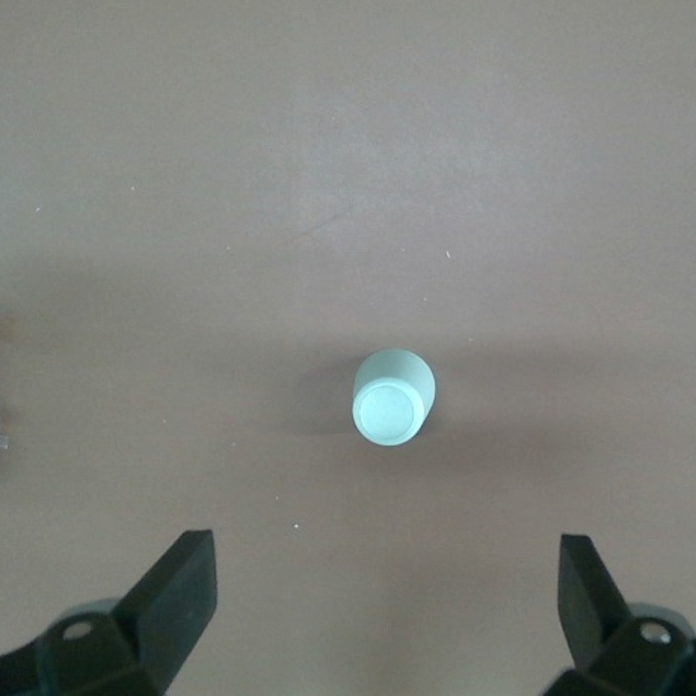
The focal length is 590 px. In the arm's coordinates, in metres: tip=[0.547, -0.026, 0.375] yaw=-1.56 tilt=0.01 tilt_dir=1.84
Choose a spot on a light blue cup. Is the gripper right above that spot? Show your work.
Light blue cup: pixel (393, 379)
Where the gripper would land: (420, 352)
Gap right in the picture ≈ -0.020 m
Gap up in the picture ≈ -0.011 m
Picture right, in the arm's axes = (cos(yaw), sin(yaw)) = (cos(-1.56), sin(-1.56)) = (0.011, -1.000)
Picture up, in the arm's axes = (-sin(yaw), cos(yaw)) = (1.000, 0.011)
Move = gap right · picture right + gap up · picture up = -0.020 · (0.011, -1.000) + (-0.011) · (1.000, 0.011) = (-0.011, 0.020) m
Target = tip + move = (0.547, -0.026) + (-0.011, 0.020) = (0.536, -0.006) m
Distance to move = √((-0.011)² + 0.020²) = 0.023 m
Lined up (within 0.02 m)? 0.023 ≥ 0.02, so no
